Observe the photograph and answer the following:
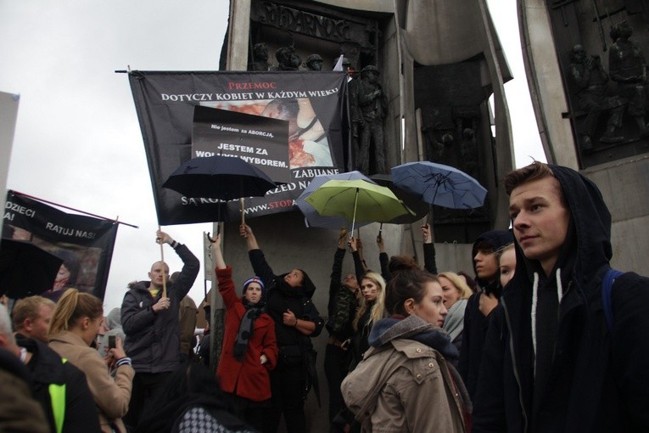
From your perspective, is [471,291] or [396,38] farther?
[396,38]

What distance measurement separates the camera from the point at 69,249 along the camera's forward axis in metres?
8.09

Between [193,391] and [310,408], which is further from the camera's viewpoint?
[310,408]

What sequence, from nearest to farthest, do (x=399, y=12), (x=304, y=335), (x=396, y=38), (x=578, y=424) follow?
(x=578, y=424)
(x=304, y=335)
(x=396, y=38)
(x=399, y=12)

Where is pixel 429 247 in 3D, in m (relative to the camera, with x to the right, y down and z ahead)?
(1.24, 0.37, 7.21)

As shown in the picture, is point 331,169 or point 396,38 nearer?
point 331,169

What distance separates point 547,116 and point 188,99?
781cm

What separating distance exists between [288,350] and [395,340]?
12.1ft

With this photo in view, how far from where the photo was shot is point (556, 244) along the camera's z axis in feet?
6.96

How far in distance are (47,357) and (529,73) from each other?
12.5m

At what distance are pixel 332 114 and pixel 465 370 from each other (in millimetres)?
5646

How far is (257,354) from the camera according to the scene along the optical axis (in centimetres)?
622

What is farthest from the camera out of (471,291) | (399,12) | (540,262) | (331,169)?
(399,12)

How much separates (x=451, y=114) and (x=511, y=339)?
13.4 meters

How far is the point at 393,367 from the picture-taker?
294cm

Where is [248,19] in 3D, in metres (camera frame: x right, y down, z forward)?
(-1.21, -3.13, 9.67)

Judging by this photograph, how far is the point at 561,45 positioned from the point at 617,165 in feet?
10.8

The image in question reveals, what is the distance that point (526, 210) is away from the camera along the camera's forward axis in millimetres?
2205

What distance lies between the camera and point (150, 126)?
775 cm

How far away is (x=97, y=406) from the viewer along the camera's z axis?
10.9 feet

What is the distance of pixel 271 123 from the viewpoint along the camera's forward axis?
8000mm

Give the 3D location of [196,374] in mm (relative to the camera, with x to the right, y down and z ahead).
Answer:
(-612, 756, 2912)

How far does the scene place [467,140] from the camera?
14461 millimetres
